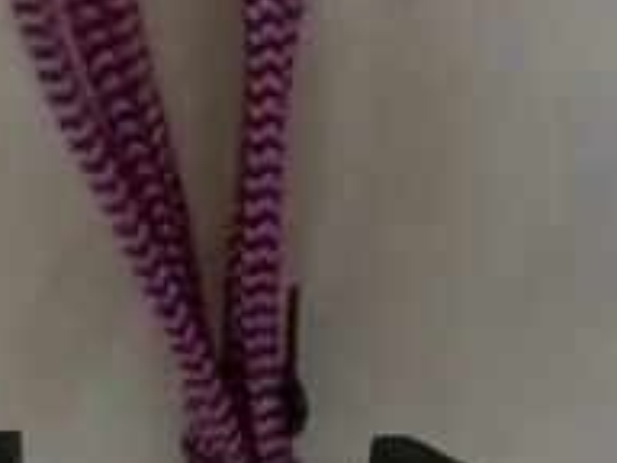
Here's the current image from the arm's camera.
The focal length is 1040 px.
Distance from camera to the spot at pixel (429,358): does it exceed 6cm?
Yes.
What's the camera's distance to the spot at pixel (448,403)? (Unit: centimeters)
14
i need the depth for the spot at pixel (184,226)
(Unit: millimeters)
120
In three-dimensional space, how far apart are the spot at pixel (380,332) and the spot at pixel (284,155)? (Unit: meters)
0.03
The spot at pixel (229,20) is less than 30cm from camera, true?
Yes.
